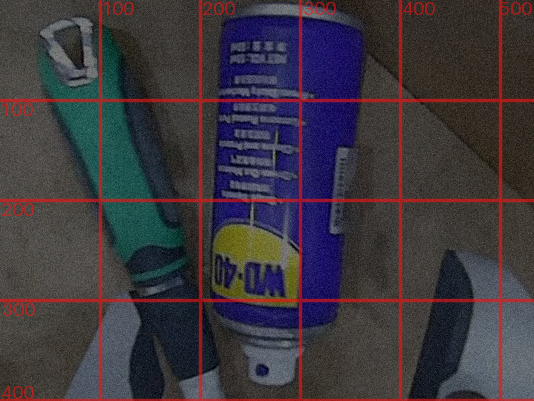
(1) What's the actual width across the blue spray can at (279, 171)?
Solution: My estimate is 4.0 cm.
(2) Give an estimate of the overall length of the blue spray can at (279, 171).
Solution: Around 11.3 cm, longest side.
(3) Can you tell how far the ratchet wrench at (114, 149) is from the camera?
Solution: 16.6 cm.
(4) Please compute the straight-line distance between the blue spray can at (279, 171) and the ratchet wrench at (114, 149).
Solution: Around 5.4 cm, point to point.
